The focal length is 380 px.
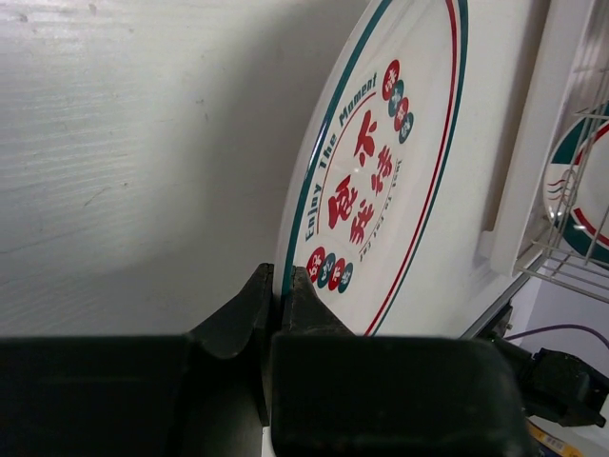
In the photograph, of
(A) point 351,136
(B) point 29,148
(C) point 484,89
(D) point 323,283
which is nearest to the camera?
(B) point 29,148

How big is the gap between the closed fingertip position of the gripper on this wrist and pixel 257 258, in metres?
0.042

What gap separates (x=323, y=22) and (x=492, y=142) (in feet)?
0.804

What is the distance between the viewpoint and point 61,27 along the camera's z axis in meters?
0.105

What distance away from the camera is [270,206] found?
0.183 metres

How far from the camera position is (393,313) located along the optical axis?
0.318 meters

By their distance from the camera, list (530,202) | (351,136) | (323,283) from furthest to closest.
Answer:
(530,202) > (323,283) > (351,136)

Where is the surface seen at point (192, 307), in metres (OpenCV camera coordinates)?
(-0.048, 0.034, 0.170)

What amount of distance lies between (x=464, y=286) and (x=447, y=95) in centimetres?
27.5

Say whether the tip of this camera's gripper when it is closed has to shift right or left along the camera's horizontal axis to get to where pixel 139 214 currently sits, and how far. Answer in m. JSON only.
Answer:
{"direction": "left", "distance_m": 0.054}

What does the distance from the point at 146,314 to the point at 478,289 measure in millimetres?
432

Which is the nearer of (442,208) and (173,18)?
(173,18)

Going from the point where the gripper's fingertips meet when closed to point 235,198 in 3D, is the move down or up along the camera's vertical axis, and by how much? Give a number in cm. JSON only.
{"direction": "up", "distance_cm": 3.2}

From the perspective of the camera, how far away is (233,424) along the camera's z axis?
63 millimetres

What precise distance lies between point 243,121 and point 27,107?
0.075m

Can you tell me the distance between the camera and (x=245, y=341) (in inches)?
2.91

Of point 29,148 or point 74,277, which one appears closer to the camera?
point 29,148

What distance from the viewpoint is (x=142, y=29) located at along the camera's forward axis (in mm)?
119

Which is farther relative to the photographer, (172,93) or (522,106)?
(522,106)

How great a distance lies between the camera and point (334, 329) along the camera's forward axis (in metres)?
0.083

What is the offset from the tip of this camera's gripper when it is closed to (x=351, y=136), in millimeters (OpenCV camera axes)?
(28, -58, 10)

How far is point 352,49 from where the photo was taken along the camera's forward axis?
11.2cm

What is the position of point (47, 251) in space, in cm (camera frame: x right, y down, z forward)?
(-8.3, 0.6, 12.2)

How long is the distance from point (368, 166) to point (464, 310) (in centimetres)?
35.2

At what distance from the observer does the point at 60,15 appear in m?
0.104

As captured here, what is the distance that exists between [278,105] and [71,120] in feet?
0.272

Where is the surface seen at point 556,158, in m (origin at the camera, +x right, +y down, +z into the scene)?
(0.292, -0.083, 0.416)
